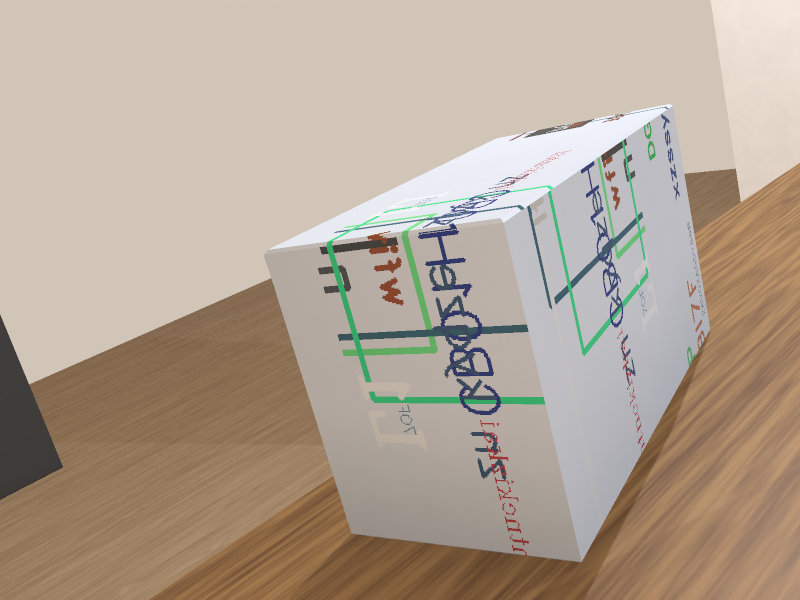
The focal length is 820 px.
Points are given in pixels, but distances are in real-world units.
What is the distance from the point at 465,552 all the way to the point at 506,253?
75 millimetres

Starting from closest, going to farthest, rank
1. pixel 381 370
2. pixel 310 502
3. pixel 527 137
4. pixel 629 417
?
pixel 381 370 → pixel 629 417 → pixel 310 502 → pixel 527 137

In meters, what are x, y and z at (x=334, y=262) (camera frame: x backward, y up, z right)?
(-0.178, 0.008, -0.014)

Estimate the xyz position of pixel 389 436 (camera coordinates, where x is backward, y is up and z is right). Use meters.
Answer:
(-0.189, -0.032, -0.002)

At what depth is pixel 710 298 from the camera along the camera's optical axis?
0.30 meters

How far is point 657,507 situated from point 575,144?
9.7 centimetres

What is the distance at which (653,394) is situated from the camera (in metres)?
0.22

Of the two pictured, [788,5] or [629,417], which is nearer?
[629,417]

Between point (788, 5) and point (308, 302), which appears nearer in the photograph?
point (308, 302)

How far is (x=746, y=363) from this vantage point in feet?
0.80

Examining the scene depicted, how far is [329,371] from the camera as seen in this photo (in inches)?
7.53

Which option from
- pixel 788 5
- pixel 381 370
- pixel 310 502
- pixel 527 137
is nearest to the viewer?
pixel 381 370

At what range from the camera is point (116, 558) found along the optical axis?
87.78 inches

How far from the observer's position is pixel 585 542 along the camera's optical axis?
0.17 meters

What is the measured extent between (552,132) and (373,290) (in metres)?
0.11

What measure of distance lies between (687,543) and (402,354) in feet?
0.24

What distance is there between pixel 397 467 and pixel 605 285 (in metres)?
0.07

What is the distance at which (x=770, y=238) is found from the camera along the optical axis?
351mm

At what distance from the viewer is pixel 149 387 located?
368.4cm

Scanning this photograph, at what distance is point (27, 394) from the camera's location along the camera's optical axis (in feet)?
9.54

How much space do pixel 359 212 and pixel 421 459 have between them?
2.51 inches

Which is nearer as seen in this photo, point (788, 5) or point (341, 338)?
point (341, 338)

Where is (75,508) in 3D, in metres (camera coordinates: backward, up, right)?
(-2.620, -0.670, -1.043)
